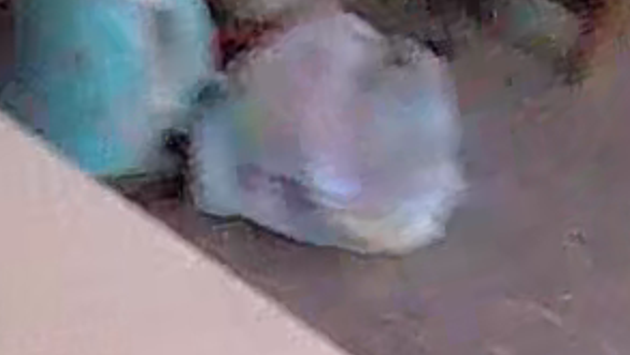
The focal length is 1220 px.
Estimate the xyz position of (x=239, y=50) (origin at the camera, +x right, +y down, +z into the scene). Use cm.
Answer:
(-8.4, -14.1, 135.1)

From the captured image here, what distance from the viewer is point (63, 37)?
4.228ft

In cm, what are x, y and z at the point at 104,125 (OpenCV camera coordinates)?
(-22.9, -5.6, 131.8)

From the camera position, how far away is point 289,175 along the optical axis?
139.4 cm

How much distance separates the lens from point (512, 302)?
4.337ft

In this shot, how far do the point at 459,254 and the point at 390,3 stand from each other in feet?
1.033

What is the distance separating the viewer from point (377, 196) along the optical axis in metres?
1.435

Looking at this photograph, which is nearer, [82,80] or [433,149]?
[82,80]

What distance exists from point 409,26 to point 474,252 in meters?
0.289

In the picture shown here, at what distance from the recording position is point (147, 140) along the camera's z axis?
52.49 inches

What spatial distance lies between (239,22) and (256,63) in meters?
0.049

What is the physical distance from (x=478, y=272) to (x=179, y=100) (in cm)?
37.7

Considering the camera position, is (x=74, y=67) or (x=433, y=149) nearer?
(x=74, y=67)

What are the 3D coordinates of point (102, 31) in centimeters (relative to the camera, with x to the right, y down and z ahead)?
(-22.7, -15.6, 129.1)

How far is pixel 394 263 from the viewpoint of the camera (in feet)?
4.560

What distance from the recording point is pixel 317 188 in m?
1.408

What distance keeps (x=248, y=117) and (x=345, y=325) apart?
0.883 ft

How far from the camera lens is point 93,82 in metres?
1.303

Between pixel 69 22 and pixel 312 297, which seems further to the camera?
pixel 312 297

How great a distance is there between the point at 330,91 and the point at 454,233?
0.217 meters

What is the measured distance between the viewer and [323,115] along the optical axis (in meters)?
1.400
